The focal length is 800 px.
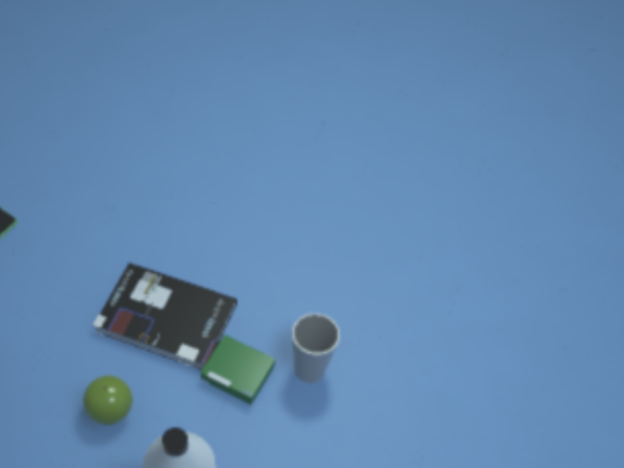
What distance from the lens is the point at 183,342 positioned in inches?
49.97

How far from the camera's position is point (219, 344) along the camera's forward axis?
49.89 inches

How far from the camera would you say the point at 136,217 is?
144.5 cm

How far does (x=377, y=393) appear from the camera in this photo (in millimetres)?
1270

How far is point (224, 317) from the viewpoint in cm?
130.4

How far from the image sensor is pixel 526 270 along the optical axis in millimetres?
1441

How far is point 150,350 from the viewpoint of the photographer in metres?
1.278

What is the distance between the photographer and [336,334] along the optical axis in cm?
120.7
